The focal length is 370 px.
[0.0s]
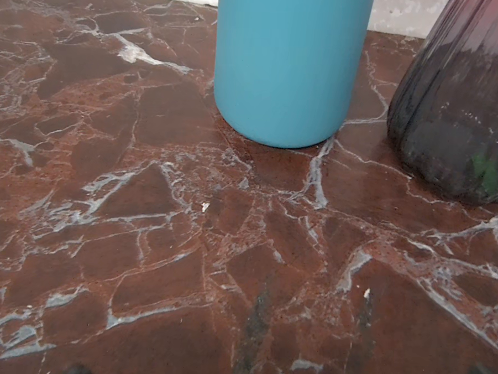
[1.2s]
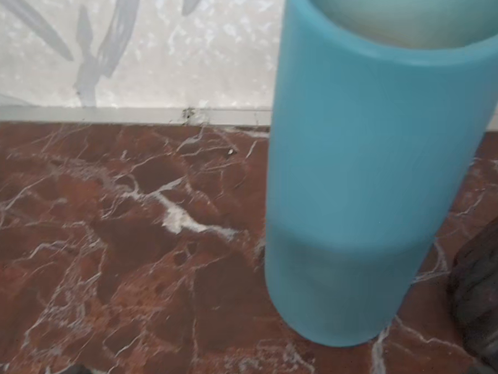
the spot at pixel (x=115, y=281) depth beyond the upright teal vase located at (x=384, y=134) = 0.189 m
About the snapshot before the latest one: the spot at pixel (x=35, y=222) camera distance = 0.215 m
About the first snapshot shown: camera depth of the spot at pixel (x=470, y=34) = 0.193 m
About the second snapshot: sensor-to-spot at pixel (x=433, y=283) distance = 0.277 m
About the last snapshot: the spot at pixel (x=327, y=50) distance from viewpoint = 0.102 m
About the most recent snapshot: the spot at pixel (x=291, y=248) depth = 0.194 m
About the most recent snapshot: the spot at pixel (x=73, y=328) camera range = 0.285 m
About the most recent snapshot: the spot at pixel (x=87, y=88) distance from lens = 0.421 m
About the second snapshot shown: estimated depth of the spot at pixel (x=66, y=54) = 0.389 m
